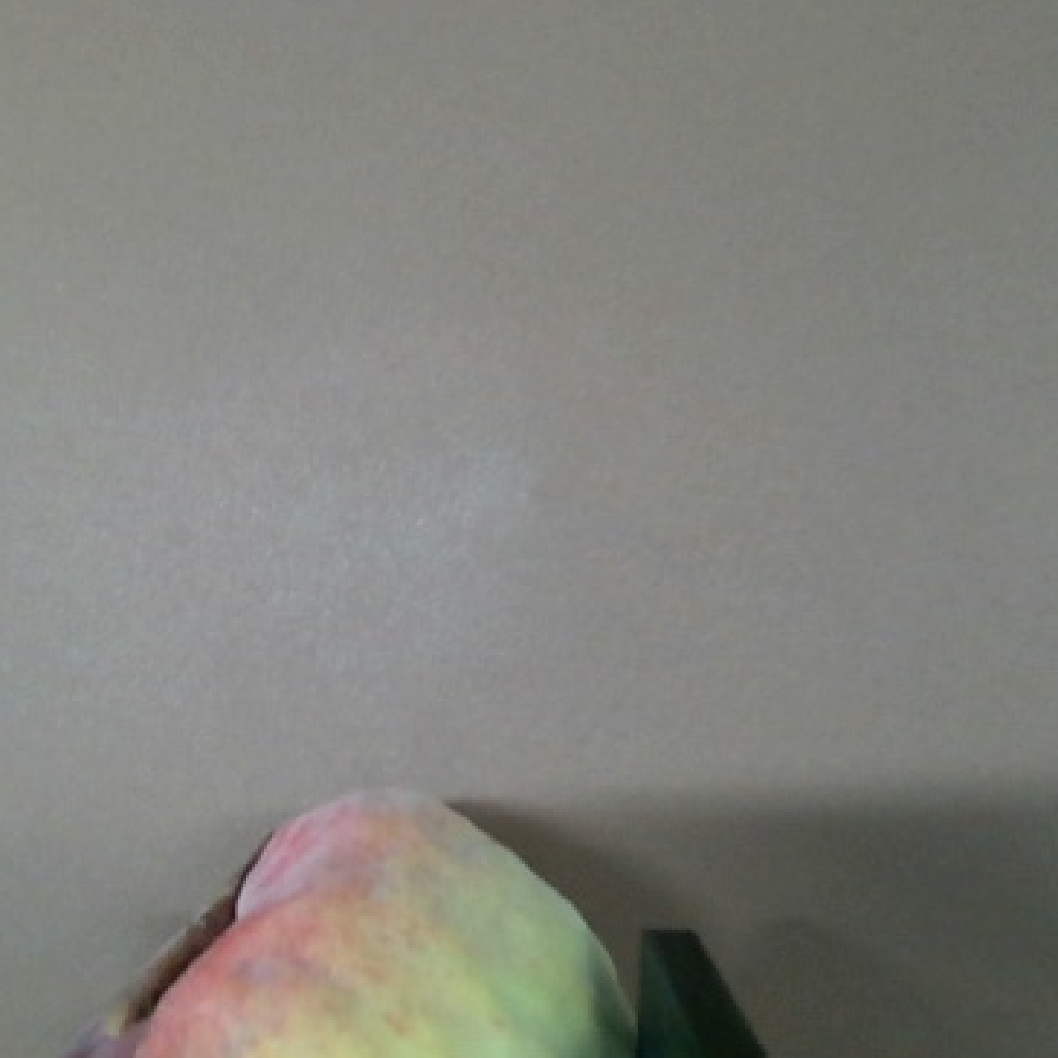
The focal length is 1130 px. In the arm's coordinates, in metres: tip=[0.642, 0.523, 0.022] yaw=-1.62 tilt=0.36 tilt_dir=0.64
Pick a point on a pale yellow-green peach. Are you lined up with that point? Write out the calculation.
Pale yellow-green peach: pixel (360, 1033)
Going straight down, the gripper lands at: (319, 951)
Offset right in the picture ≈ 0.017 m
Offset up in the picture ≈ 0.001 m
Picture right, in the arm's axes = (cos(yaw), sin(yaw)) = (cos(-1.62), sin(-1.62)) = (-0.049, -0.999)
Picture up, in the arm's axes = (-sin(yaw), cos(yaw)) = (0.999, -0.049)
Move = offset right * picture right + offset up * picture up = 0.017 * (-0.049, -0.999) + 0.001 * (0.999, -0.049) = (0.000, -0.017) m
Goal = tip + move = (0.642, 0.523) + (0.000, -0.017) = (0.642, 0.506) m
Distance to move = sqrt(0.000^2 + (-0.017)^2) = 0.017 m
Lined up (within 0.02 m)? 0.017 < 0.02, so yes
